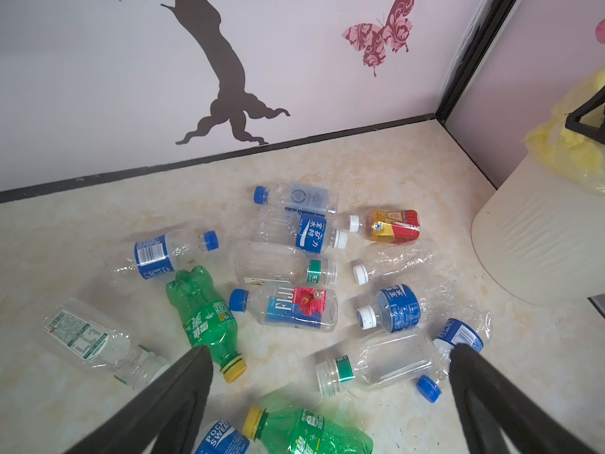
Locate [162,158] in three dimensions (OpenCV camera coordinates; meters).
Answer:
(-0.303, -0.142, 0.586)

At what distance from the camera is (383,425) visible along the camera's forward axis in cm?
36.0

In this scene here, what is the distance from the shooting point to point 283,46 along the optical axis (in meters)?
0.489

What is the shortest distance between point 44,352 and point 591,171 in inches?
29.90

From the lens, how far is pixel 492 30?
0.539 meters

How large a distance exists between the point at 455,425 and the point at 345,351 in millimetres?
183

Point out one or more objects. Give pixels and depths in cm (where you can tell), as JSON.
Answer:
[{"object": "green neck band", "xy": [345, 369]}, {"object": "red-gold labelled bottle", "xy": [393, 224], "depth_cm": 45.7}]

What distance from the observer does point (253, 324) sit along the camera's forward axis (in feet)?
1.387

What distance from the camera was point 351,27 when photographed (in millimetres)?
498

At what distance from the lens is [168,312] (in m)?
0.429

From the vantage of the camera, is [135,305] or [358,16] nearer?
[135,305]

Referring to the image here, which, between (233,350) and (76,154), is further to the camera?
(76,154)

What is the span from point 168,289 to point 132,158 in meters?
0.320

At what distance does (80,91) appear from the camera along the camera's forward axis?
44.9 cm

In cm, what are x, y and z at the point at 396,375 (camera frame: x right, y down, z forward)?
(12.9, 18.7, 33.9)

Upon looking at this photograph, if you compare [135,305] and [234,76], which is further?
[234,76]

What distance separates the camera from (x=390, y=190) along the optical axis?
1.855 feet

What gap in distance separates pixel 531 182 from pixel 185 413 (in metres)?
0.500
